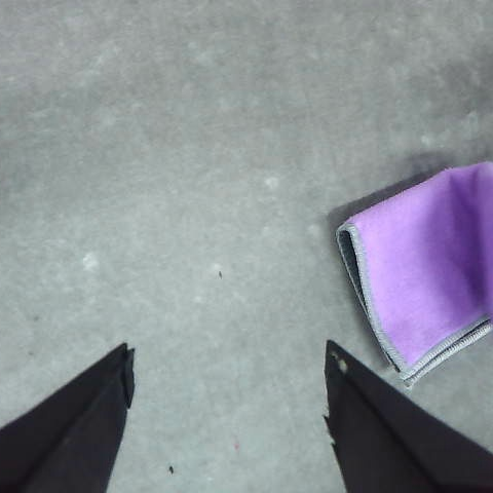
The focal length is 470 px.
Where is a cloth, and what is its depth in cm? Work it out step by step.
Pixel: (437, 257)
Opposite edges: (432, 177), (465, 346)
Span in the image = sqrt((465 - 432)^2 + (346 - 177)^2) = 172 px
True span ≈ 12.8 cm
Depth = focal length * true span / span in the image = 470 * 12.8 / 172 = 35.0 cm
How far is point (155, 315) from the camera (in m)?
0.29
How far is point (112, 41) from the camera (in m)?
0.28
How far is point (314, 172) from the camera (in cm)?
32.3
